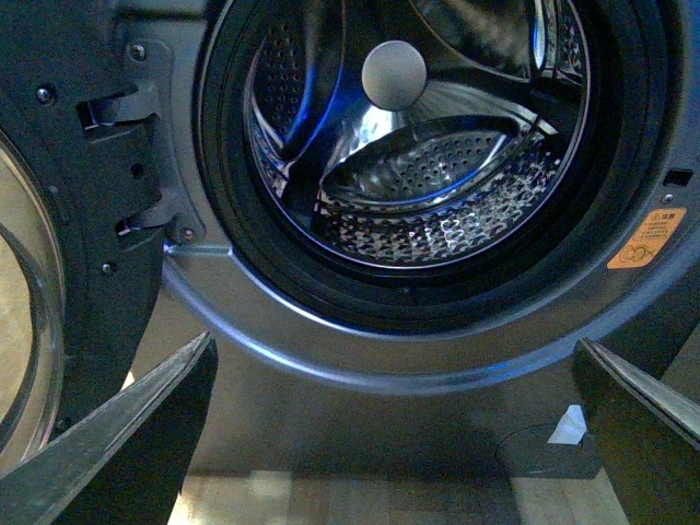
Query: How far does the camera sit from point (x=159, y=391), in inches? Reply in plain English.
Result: It's roughly 3.0 inches from the lens.
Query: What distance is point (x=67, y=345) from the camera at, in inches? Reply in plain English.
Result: Estimated at 12.0 inches.
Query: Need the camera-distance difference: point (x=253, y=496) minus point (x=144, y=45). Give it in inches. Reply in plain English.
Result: 12.3 inches, approximately.
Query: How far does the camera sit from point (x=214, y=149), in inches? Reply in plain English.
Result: It's roughly 14.3 inches from the lens.
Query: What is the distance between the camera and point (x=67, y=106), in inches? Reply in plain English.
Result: The depth is 10.4 inches.
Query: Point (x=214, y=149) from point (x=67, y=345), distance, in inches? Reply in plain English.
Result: Roughly 7.3 inches in a straight line.
